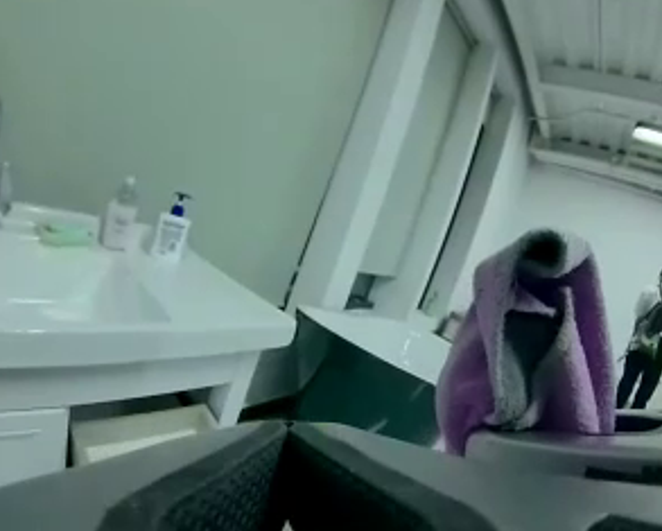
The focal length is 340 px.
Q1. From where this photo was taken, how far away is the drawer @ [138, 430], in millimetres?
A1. About 495 millimetres from the camera.

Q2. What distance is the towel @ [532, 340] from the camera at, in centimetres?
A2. Estimated at 13.3 centimetres.

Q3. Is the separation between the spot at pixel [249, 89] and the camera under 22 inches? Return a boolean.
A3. false

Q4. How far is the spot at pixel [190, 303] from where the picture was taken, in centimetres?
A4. I'd say 52.0 centimetres.

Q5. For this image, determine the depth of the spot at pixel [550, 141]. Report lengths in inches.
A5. I'd estimate 150.7 inches.

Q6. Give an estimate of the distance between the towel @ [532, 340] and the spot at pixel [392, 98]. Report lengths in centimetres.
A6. Just about 155.4 centimetres.

